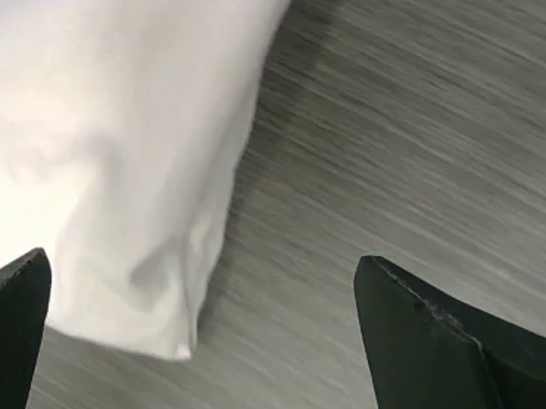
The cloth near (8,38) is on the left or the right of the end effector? Left
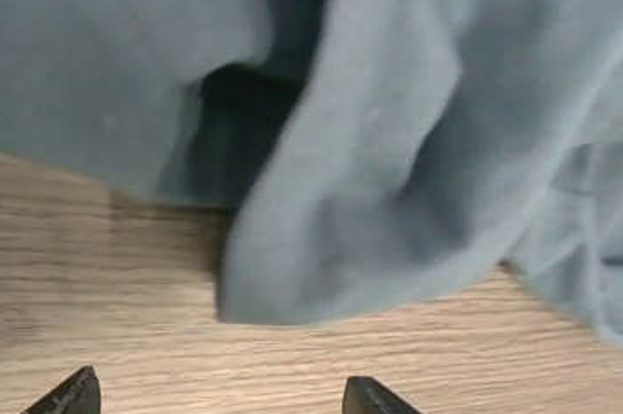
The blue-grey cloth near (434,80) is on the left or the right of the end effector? Right
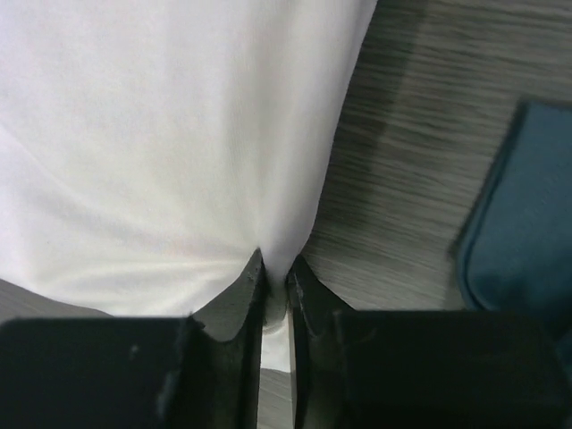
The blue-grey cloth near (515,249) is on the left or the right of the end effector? Right
